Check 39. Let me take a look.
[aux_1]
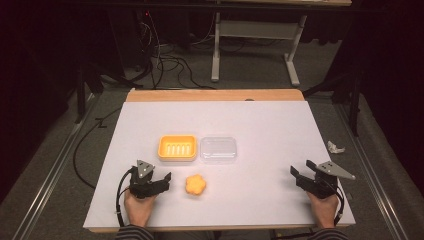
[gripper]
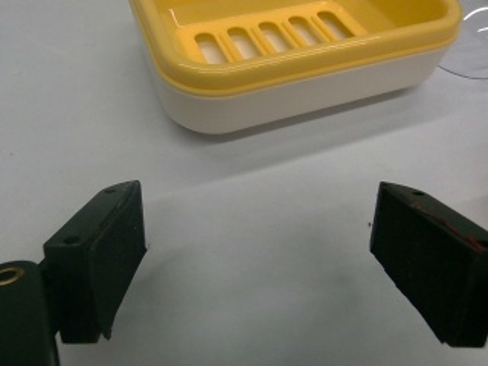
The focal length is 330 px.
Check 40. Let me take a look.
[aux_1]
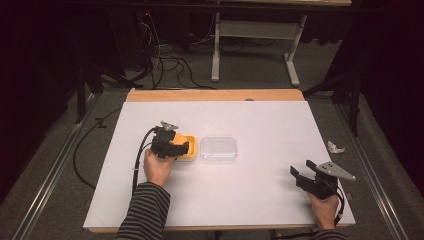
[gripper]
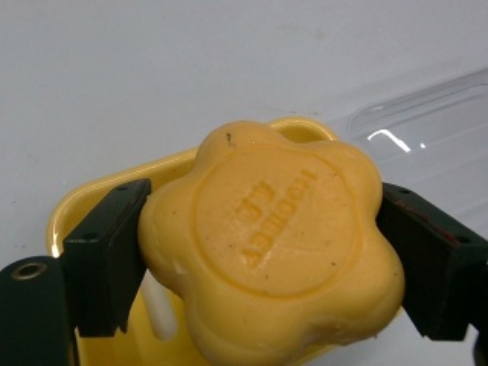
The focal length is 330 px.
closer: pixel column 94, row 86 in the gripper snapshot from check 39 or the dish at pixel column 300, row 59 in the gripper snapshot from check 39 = the dish at pixel column 300, row 59 in the gripper snapshot from check 39
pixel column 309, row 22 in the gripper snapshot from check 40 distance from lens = 237 mm
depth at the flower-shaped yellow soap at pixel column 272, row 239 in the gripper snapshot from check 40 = 68 mm
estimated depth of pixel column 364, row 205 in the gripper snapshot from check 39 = 127 mm
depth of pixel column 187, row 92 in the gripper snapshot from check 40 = 202 mm
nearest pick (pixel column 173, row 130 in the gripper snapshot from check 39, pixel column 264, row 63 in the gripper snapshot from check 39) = pixel column 264, row 63 in the gripper snapshot from check 39
